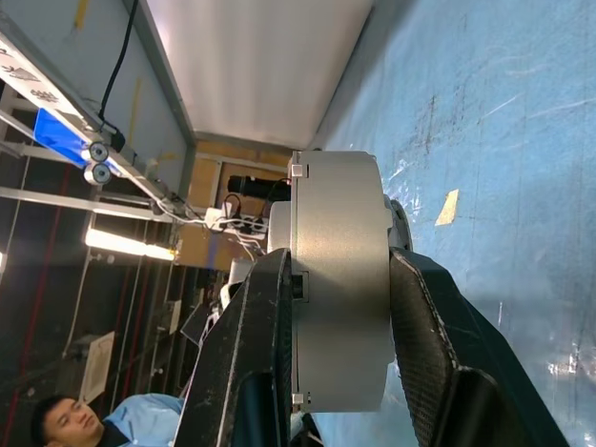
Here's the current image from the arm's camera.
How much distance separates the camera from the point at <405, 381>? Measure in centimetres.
8.0 centimetres.
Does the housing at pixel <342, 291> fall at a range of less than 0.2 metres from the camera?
Yes.
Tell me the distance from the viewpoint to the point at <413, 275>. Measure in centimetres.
7.9 centimetres.
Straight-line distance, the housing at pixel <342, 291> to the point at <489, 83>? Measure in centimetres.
22.1 centimetres.
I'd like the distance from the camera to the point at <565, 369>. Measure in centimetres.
15.6 centimetres.
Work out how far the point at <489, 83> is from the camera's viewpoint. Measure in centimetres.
24.7 centimetres.
